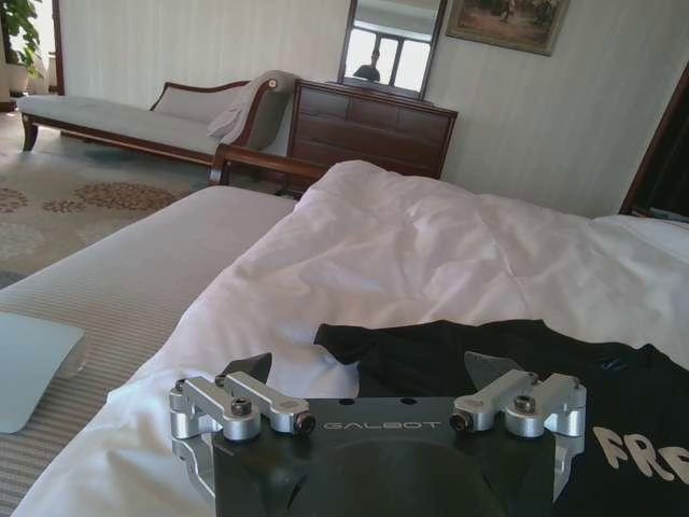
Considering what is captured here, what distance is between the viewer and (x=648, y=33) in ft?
10.09

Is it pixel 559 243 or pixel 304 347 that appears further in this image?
pixel 559 243

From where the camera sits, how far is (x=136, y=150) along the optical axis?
10.163 ft

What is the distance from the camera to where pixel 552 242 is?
112.0cm

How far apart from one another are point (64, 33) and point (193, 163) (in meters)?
1.74

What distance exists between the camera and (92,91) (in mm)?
3641

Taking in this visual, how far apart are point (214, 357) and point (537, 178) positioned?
11.997 ft

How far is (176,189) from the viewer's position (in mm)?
2954

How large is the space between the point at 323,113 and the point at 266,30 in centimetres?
93.5

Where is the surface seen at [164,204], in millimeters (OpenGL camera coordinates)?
(-1142, 376, -2647)

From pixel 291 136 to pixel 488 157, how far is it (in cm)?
162.5

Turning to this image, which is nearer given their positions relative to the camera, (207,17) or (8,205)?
(8,205)

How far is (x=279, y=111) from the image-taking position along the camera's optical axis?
321.8 cm

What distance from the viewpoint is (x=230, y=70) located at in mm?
3468

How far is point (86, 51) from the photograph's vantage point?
11.579 ft

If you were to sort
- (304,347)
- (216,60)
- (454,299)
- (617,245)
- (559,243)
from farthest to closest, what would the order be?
(216,60) → (617,245) → (559,243) → (454,299) → (304,347)

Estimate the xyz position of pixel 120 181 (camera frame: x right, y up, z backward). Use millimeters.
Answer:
(-1544, 564, -2874)

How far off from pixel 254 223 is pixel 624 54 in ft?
10.77

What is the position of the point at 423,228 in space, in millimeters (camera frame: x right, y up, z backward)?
(183, 84, -1015)

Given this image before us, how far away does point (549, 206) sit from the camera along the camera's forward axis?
141.05 inches

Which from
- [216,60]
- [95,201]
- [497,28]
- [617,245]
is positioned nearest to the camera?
[617,245]

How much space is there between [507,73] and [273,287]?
337.8 cm
